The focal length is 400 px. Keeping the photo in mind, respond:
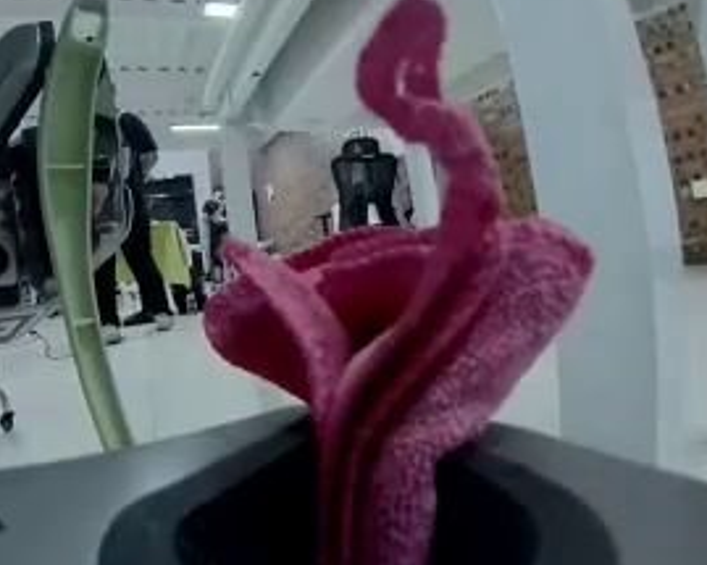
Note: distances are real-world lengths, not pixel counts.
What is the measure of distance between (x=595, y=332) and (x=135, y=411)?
1.221m

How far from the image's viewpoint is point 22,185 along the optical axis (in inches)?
7.07

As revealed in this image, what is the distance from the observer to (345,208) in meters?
2.803

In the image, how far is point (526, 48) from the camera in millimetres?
162

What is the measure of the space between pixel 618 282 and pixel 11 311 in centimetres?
30.2

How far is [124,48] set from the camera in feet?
11.675

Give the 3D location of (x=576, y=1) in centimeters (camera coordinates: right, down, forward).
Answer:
(10.2, -12.3, 13.4)

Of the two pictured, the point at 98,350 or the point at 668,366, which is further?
the point at 98,350

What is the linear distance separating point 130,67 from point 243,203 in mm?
4691

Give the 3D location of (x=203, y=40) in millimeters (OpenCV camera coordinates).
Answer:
(-1715, -2645, 3745)

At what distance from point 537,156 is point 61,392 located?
164.2 centimetres

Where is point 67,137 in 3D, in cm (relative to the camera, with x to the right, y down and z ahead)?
(-13.2, -6.1, 15.0)

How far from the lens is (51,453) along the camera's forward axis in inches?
31.55

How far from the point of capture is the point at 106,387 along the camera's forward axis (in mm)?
191

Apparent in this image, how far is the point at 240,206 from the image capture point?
2.616 feet

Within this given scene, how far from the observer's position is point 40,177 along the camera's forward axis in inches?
5.76

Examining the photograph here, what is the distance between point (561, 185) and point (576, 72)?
0.053m

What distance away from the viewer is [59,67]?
0.425ft

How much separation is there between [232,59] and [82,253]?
1.852ft
